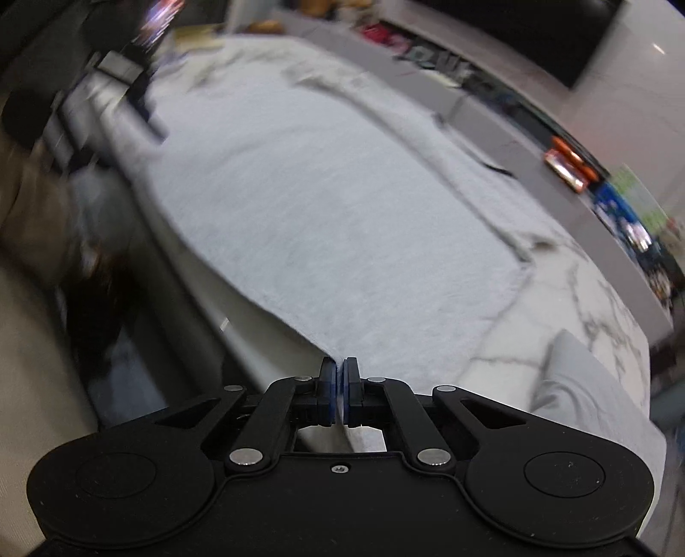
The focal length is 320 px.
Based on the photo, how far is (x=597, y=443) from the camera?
1.95 inches

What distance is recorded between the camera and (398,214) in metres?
0.288

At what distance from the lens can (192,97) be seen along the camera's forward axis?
30.1 cm

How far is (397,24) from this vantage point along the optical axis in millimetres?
1496

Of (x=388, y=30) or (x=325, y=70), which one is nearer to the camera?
(x=325, y=70)

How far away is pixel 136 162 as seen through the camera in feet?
0.726

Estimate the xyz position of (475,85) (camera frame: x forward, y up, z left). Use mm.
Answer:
(1414, 1135, -744)

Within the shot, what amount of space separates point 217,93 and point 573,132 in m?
1.634

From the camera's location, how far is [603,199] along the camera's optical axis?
1140 mm

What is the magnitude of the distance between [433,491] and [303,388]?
0.185 feet

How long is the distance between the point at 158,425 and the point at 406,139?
43.1 cm

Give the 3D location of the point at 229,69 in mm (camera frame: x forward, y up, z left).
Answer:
(377, 330, 167)

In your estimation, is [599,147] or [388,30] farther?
[388,30]

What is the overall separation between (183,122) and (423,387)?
0.322m

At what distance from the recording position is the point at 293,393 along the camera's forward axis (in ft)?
0.291

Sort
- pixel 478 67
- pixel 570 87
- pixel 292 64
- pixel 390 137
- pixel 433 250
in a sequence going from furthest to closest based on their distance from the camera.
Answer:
pixel 478 67 → pixel 570 87 → pixel 292 64 → pixel 390 137 → pixel 433 250

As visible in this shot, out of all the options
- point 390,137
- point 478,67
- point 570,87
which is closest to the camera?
point 390,137

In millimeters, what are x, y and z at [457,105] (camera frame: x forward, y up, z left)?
(1324, 909, -575)

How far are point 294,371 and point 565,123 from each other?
5.704 ft

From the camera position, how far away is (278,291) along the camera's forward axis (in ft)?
0.650

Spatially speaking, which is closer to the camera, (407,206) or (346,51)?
(407,206)

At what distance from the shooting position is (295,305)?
0.646 feet

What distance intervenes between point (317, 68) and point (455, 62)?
137.3 cm
